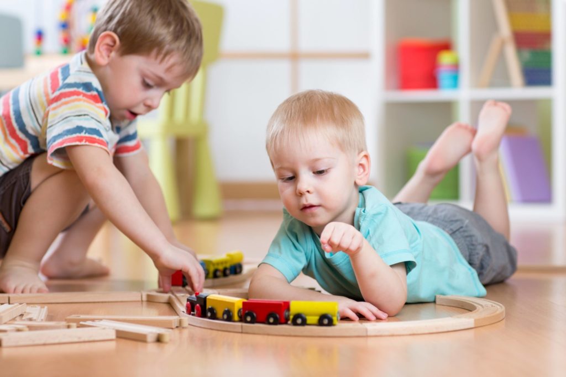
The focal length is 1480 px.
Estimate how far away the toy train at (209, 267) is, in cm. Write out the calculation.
Edge pixels: (171, 277), (243, 261)
Actual size ≈ 12.6 cm
Apparent size = √((243 − 171)² + (277 − 261)²) = 74 px
Distance = focal length × actual size ÷ apparent size = 1480 × 12.6 ÷ 74 = 252.0 cm
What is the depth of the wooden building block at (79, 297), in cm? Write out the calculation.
Edge pixels: (0, 299), (141, 295)
Actual size ≈ 22.4 cm
Apparent size = √((141 − 0)² + (299 − 295)²) = 141 px
Distance = focal length × actual size ÷ apparent size = 1480 × 22.4 ÷ 141 = 235.1 cm
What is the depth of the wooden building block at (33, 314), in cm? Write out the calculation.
Edge pixels: (23, 313), (47, 314)
Actual size ≈ 3.5 cm
Apparent size = √((47 − 23)² + (314 − 313)²) = 24 px
Distance = focal length × actual size ÷ apparent size = 1480 × 3.5 ÷ 24 = 215.8 cm
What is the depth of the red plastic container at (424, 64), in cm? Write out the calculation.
Edge pixels: (396, 48), (450, 48)
Actual size ≈ 18.2 cm
Apparent size = 450 − 396 = 54 px
Distance = focal length × actual size ÷ apparent size = 1480 × 18.2 ÷ 54 = 498.8 cm
